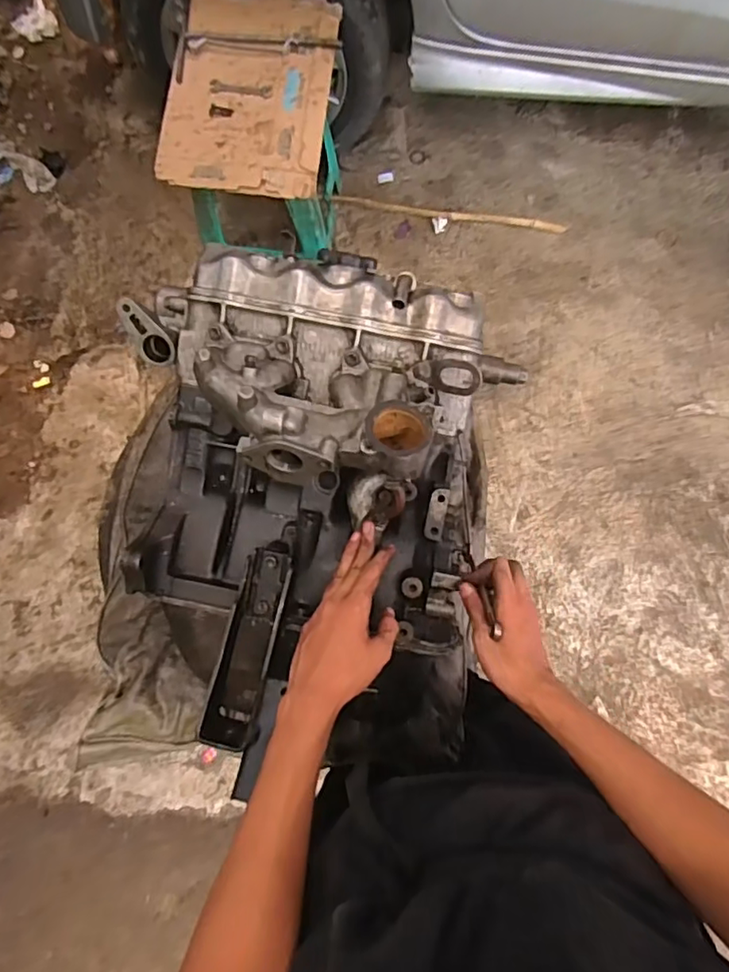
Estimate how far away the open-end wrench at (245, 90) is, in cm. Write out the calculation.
Edges: (210, 86), (272, 92)
Real size parallel to the image plane ≈ 11.4 cm
Apparent size = sqrt((272 - 210)^2 + (92 - 86)^2) = 62 px
Focal length ≈ 580 px
Distance = focal length * real size / apparent size = 580 * 11.4 / 62 = 106.6 cm
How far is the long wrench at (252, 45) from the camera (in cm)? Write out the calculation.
Edges: (185, 43), (318, 46)
Real size parallel to the image plane ≈ 24.8 cm
Apparent size = sqrt((318 - 185)^2 + (46 - 43)^2) = 133 px
Distance = focal length * real size / apparent size = 580 * 24.8 / 133 = 108.2 cm
